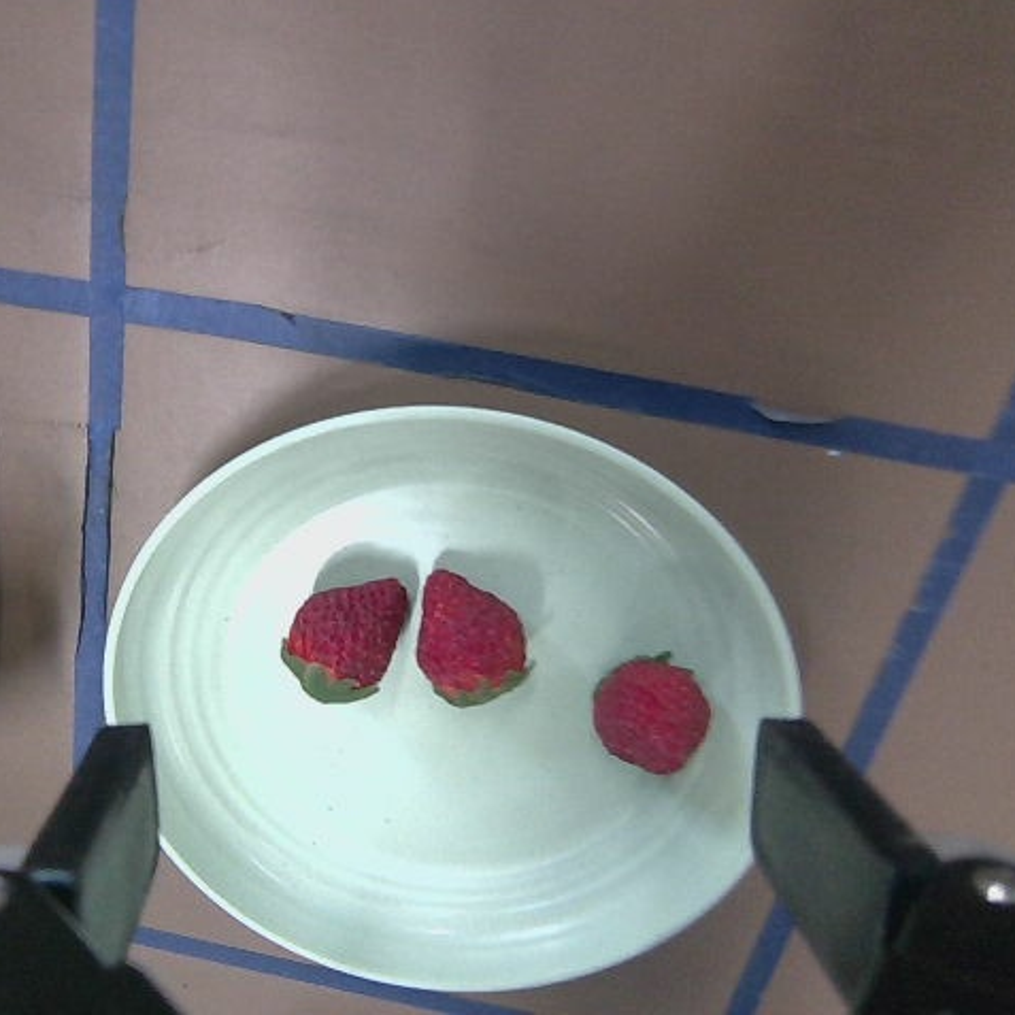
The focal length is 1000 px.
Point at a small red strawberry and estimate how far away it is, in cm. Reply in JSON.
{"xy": [347, 626], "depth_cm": 26.8}
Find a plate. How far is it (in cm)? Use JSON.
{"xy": [413, 839], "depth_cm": 32.5}
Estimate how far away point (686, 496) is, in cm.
24.6
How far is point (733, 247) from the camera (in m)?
0.243
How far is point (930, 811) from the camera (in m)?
0.302
